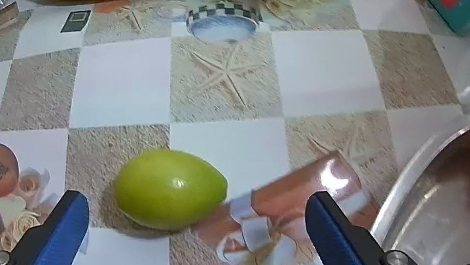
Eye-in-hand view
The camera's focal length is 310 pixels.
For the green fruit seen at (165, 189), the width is 4.9 cm.
